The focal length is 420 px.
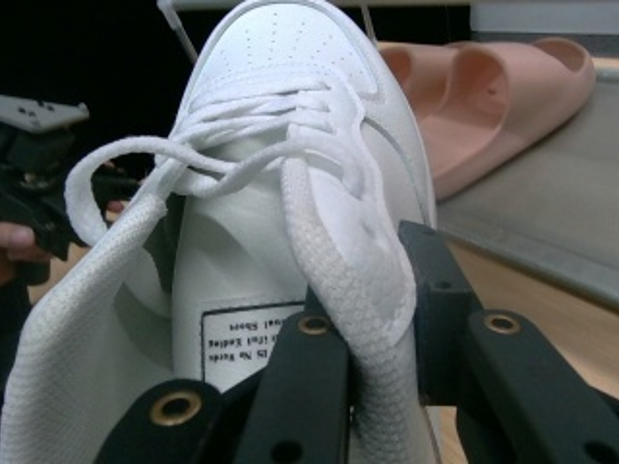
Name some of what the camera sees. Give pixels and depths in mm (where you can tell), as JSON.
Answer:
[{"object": "slippers", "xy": [490, 91], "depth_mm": 418}, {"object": "label", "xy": [254, 339]}]

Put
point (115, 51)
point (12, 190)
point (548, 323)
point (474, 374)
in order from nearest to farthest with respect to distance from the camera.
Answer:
point (474, 374)
point (548, 323)
point (12, 190)
point (115, 51)

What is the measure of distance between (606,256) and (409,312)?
0.852ft

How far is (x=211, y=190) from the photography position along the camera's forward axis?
111mm

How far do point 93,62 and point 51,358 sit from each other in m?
1.189

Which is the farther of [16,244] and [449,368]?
[16,244]

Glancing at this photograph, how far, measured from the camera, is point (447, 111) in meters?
0.402

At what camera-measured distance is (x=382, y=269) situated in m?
0.082

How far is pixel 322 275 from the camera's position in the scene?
75 mm

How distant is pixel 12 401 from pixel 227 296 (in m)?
0.045

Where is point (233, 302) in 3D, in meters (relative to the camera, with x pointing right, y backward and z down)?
(-0.019, -0.106, 0.017)

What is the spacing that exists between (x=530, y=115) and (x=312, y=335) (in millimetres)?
357

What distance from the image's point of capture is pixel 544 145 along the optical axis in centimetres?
36.0

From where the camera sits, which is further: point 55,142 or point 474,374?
point 55,142

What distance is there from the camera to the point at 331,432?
0.051 meters

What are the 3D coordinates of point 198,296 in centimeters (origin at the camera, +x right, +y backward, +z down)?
(-2.8, -11.1, 1.7)

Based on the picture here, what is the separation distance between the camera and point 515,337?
6.5 cm

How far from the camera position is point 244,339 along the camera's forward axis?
3.96 inches
